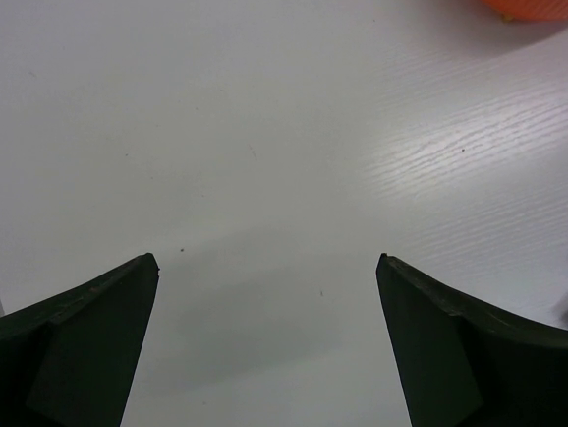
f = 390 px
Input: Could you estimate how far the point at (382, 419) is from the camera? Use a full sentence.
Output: The point at (382, 419) sits 13 inches from the camera.
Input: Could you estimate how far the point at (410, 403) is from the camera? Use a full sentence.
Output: The point at (410, 403) sits 4 inches from the camera.
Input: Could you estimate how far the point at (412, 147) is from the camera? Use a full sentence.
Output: The point at (412, 147) sits 12 inches from the camera.
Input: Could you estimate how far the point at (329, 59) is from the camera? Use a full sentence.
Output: The point at (329, 59) sits 13 inches from the camera.
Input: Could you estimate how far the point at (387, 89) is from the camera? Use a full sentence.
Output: The point at (387, 89) sits 12 inches from the camera.
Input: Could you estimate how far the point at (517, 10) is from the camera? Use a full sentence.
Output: The point at (517, 10) sits 11 inches from the camera.
